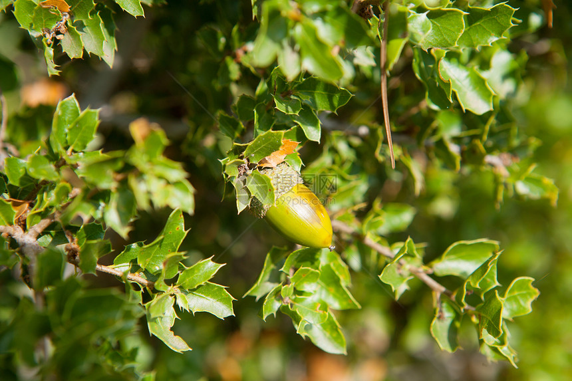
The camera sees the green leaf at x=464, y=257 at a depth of 15.9 cm.
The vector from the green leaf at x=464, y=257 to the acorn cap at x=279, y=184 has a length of 6.7 cm.
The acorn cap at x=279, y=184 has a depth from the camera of 13.7 cm.
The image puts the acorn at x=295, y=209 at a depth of 13.5 cm.
